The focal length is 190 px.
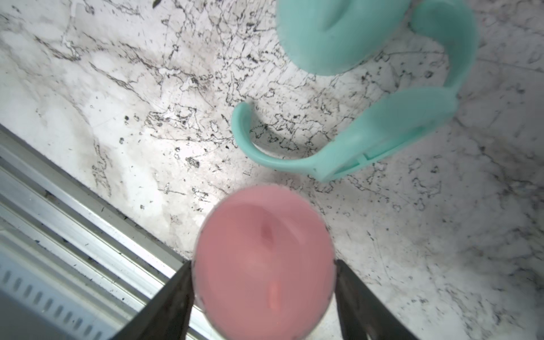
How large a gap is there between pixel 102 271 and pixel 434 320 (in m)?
0.290

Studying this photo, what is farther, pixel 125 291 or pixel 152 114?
pixel 125 291

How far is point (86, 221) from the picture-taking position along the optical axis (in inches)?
6.37

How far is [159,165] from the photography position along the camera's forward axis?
5.75 inches

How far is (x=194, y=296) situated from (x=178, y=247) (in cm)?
7.7

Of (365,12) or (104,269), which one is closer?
(365,12)

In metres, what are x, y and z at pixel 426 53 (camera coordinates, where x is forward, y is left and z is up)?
(0.122, -0.104, 0.067)

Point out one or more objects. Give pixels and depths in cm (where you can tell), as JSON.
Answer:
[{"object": "mint cap", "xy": [333, 36], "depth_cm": 8.7}, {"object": "pink dome cap", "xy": [264, 256]}, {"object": "mint handle ring", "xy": [383, 130]}]

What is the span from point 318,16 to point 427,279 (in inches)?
7.64

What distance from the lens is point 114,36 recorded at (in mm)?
129

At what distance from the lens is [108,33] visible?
0.129m

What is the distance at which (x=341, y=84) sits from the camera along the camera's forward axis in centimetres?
12.7

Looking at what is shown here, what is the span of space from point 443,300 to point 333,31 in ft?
0.682

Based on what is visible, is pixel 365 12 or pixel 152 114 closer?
pixel 365 12

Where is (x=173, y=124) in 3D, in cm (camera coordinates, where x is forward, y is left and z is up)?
(13.9, 6.7, 2.7)

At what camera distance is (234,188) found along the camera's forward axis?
0.146 m

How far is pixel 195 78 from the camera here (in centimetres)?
13.2

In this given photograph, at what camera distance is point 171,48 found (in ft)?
0.423
